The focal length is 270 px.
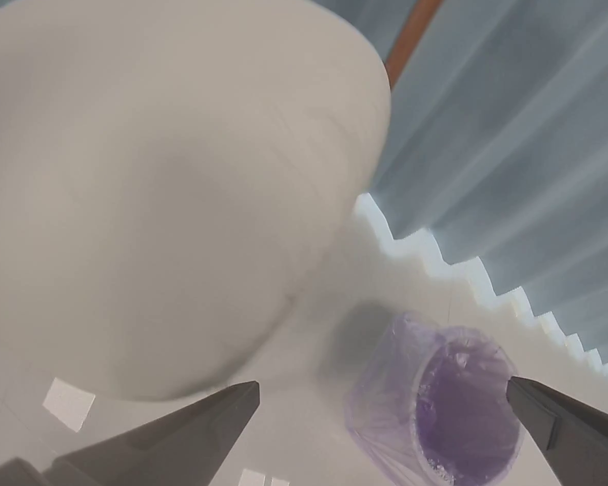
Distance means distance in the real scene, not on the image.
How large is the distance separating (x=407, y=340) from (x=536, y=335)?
2.458 ft

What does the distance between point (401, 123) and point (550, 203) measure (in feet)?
1.114

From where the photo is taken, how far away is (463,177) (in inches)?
17.10

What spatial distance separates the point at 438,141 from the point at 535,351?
783 millimetres

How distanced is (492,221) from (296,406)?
55.2 cm

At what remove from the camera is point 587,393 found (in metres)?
0.582

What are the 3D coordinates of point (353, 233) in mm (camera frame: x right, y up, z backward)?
(122, 25, -662)

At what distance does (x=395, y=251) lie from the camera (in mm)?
663

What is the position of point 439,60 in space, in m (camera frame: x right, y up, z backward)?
(0.206, 0.312, -0.354)

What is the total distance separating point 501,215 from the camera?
1.508 ft

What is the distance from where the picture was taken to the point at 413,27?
0.817ft

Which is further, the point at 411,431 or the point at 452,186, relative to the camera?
the point at 452,186

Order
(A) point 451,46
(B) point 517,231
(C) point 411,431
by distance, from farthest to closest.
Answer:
(B) point 517,231, (A) point 451,46, (C) point 411,431

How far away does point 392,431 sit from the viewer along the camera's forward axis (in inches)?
11.13

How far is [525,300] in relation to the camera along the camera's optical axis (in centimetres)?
68.0

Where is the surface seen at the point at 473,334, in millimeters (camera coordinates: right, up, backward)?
(247, -139, -329)

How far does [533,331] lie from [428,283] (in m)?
0.499

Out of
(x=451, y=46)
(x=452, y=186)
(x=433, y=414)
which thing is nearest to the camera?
(x=451, y=46)

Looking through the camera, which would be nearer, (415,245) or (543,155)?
(543,155)

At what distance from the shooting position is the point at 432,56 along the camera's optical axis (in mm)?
344

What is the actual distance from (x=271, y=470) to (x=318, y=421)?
0.120m

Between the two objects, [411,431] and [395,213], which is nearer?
[411,431]

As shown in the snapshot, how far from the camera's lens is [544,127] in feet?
1.111
